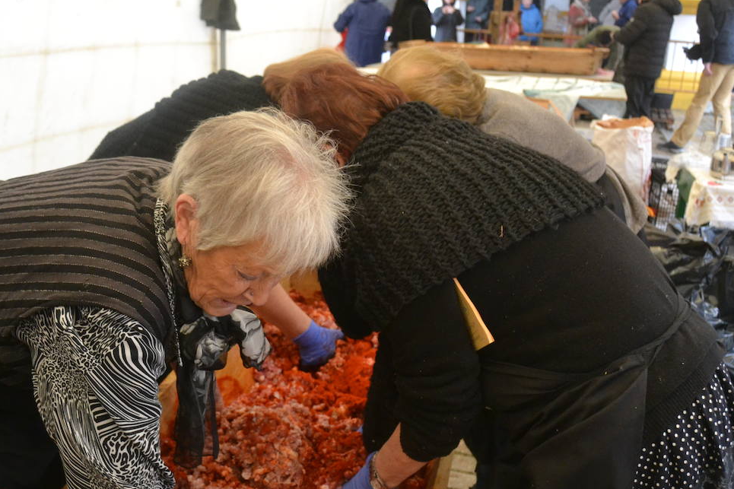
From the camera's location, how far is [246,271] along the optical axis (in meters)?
1.29

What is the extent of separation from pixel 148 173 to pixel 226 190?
348 millimetres

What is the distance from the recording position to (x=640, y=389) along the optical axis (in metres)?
1.48

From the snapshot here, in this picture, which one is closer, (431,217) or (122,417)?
(122,417)

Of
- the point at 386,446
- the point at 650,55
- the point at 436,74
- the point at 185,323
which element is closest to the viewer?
the point at 185,323

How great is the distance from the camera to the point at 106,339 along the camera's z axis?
1157mm

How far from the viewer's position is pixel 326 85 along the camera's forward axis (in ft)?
5.47

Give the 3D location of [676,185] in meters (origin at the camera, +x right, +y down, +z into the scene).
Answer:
(2.09, -0.39, 5.29)

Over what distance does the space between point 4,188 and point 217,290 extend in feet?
1.73

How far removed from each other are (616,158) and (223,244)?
364 centimetres

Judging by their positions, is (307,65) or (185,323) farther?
(307,65)

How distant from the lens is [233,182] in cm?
123

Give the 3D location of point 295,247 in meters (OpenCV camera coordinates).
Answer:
(-0.12, 0.01, 1.27)

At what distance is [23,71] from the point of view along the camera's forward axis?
13.2 ft

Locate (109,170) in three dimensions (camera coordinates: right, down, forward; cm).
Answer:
(-51, -15, 149)

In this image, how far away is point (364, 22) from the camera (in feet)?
31.4

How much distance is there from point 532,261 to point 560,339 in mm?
158

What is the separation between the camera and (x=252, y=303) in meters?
1.37

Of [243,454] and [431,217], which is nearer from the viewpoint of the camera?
[431,217]

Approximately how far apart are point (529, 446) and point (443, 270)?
1.37 feet

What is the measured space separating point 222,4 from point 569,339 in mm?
5856

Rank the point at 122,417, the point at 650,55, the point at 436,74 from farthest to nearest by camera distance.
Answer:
the point at 650,55, the point at 436,74, the point at 122,417

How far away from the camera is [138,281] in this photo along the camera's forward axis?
1238mm
